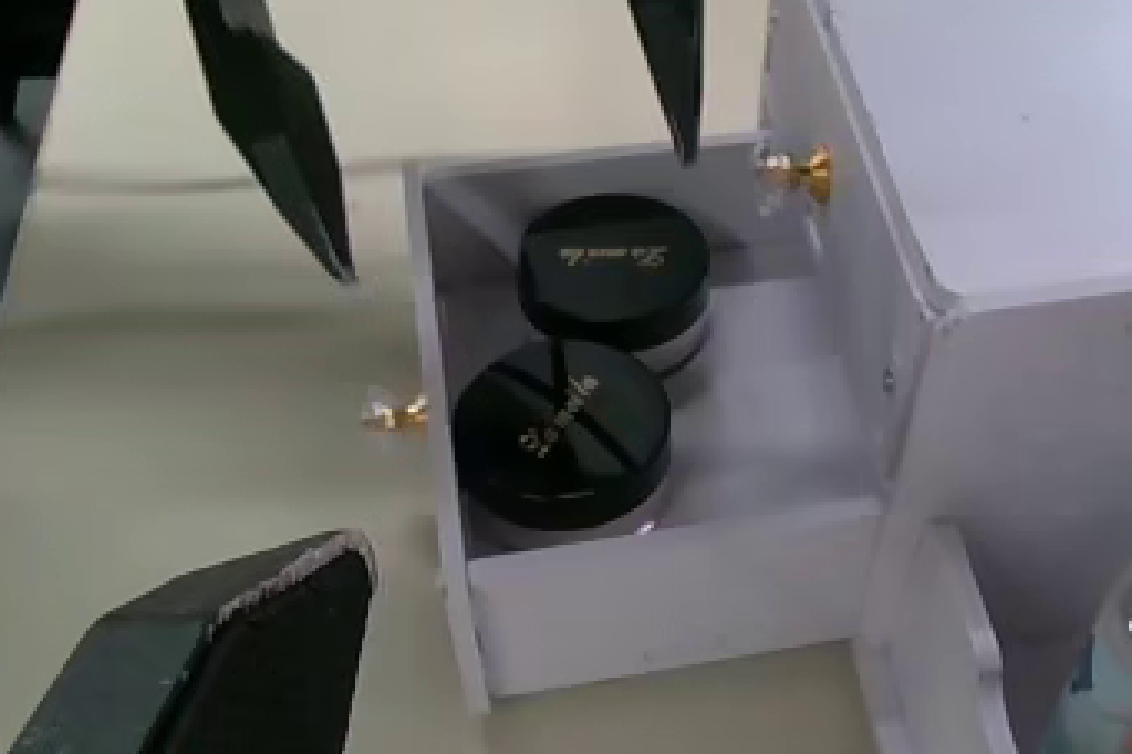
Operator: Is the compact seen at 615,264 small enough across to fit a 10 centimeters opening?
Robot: yes
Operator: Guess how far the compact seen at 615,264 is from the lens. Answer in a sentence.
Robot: Measured from the camera, the compact seen at 615,264 is 34.9 centimeters away.
